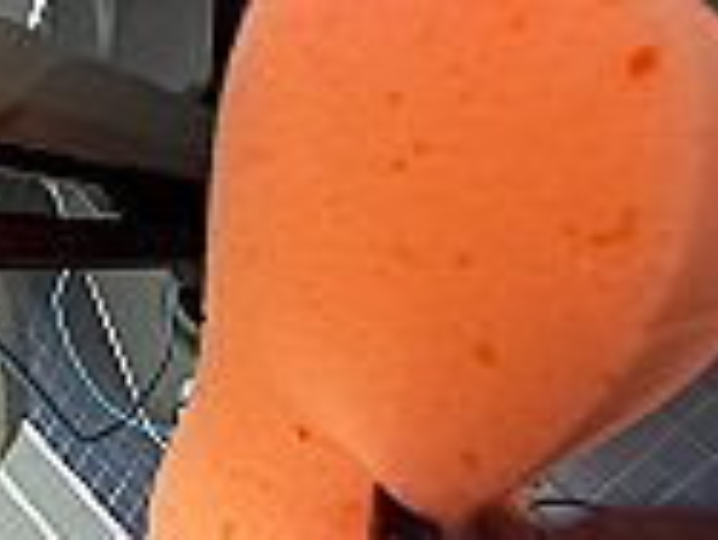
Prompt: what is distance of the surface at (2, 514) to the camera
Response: 94.8 centimeters.

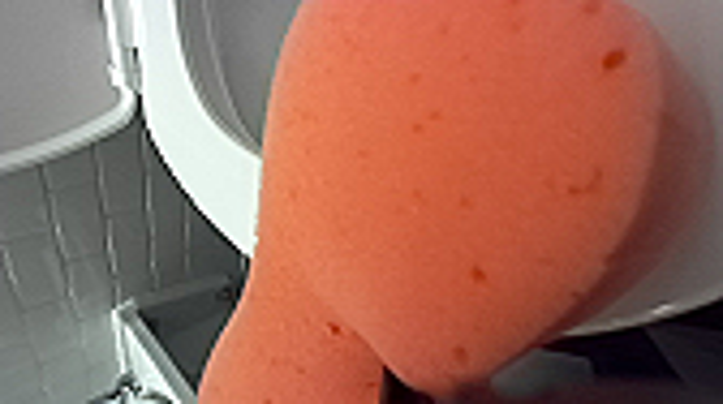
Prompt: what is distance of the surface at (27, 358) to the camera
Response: 74.4 centimeters.

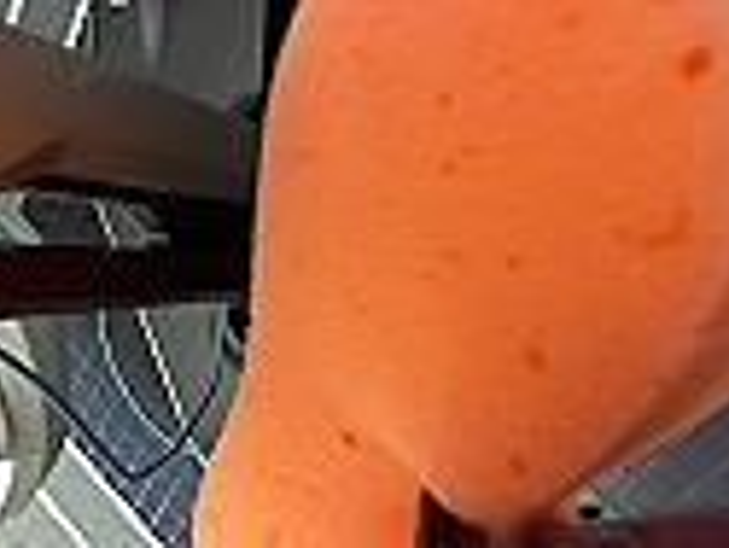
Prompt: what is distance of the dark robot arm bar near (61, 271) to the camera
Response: 15.3 centimeters.

